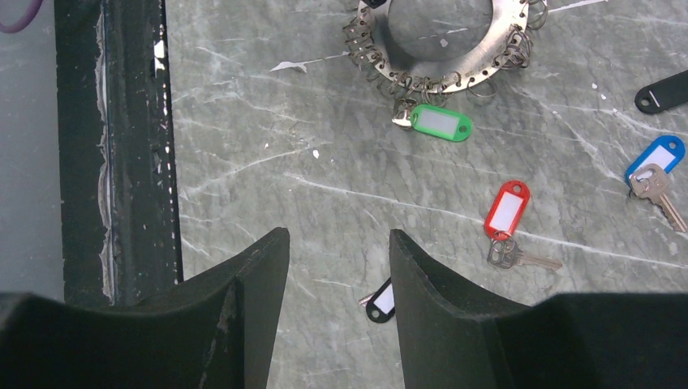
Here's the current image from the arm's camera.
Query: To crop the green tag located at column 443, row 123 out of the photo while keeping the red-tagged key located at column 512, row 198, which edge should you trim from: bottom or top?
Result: top
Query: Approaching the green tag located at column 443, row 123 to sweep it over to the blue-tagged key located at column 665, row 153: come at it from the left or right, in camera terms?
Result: left
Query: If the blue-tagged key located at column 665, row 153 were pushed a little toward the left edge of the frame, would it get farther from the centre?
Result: no
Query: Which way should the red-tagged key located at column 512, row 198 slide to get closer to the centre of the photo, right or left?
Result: left
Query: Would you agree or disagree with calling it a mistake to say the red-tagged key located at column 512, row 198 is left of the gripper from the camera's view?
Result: agree
